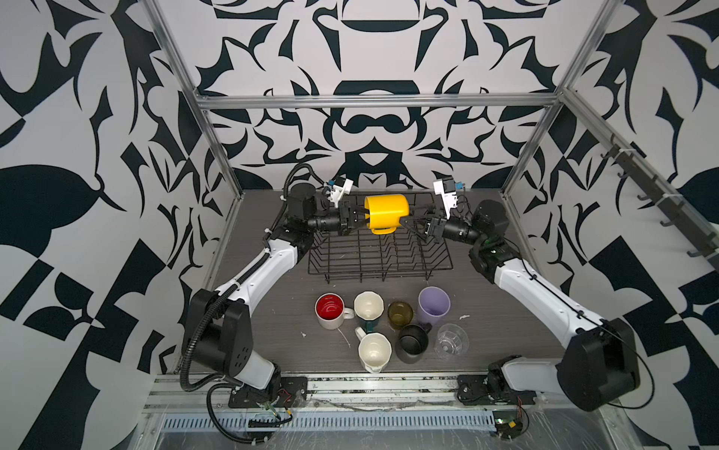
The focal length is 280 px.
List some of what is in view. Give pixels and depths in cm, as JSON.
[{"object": "amber glass cup", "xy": [400, 314], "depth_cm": 87.6}, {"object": "black mug", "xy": [410, 345], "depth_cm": 82.9}, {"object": "lilac plastic cup", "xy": [433, 301], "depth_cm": 81.4}, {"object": "cream faceted cup teal base", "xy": [369, 308], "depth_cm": 87.8}, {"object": "clear glass cup", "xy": [452, 341], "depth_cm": 83.1}, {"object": "cream ceramic mug", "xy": [375, 349], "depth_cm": 81.1}]
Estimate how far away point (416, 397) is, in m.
0.747
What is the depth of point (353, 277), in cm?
96.9
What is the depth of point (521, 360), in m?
0.630
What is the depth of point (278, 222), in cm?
65.8
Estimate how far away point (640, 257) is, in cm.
68.6
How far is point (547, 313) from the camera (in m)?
0.487
